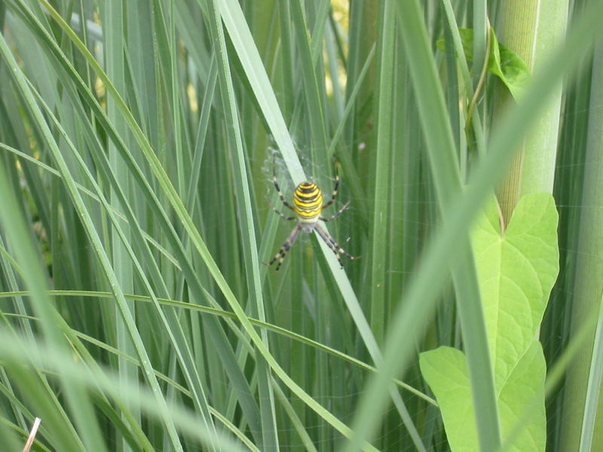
The estimated depth of the spider near <308, 216> from the camera is 29.9 cm.
Point <503, 317> appears at a camera distance of 18.4 cm.
The distance between the lens and point <495, 63> is 19.1 cm.
Measured in 3D, the distance from the spider near <308, 216> to point <398, 240> is 6.8 cm.
In camera coordinates, point <209, 159> has a depth of 24.9 cm.
Measured from the camera, point <398, 240> is 23.4 cm away.
